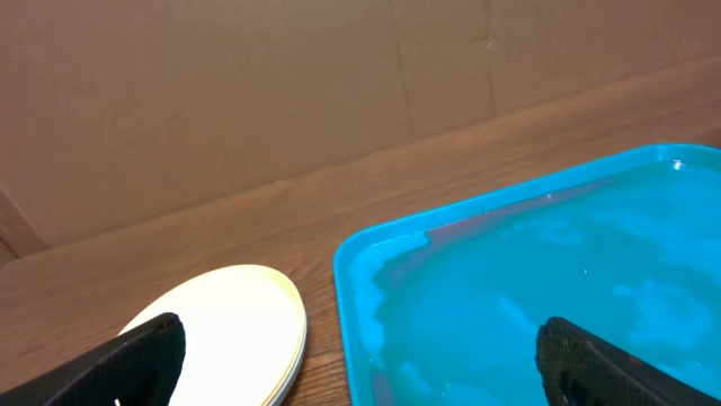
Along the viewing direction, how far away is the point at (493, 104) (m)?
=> 0.624 m.
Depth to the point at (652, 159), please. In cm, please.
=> 40.2 cm.
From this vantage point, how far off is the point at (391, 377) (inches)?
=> 10.4 in.
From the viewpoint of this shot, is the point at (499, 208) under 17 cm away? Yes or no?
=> No.
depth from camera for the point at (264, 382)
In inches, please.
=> 11.1 in.
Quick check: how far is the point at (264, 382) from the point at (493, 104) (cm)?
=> 55.1 cm.
